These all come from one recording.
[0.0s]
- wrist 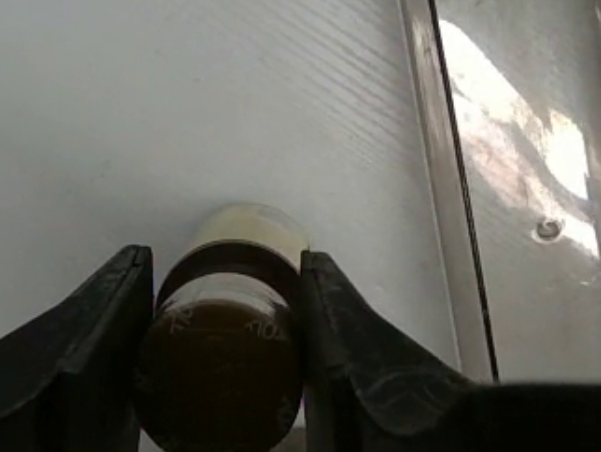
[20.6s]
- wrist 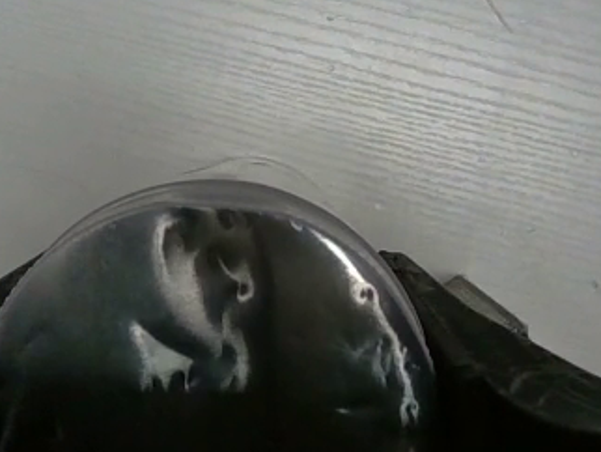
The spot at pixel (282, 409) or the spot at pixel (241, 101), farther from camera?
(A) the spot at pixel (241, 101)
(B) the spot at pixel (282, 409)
(A)
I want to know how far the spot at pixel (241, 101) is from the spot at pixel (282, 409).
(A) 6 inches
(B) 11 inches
(A)
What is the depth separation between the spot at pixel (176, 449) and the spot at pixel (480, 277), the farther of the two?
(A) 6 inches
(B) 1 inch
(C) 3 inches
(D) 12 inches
(A)
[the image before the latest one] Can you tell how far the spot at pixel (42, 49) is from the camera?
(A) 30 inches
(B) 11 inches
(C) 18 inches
(B)
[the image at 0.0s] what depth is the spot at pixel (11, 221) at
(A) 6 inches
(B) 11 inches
(B)
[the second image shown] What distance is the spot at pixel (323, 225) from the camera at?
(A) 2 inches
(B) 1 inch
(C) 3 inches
(C)
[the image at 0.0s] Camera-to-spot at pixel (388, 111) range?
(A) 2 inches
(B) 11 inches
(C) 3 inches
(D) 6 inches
(B)
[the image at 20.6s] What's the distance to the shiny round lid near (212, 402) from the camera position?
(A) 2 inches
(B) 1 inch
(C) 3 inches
(C)
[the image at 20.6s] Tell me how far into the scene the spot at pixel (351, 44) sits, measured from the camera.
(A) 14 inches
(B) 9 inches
(B)
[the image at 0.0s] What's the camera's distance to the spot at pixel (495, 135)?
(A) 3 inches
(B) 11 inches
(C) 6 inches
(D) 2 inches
(B)
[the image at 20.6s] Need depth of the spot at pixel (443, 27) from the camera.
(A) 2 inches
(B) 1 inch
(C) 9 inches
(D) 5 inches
(C)
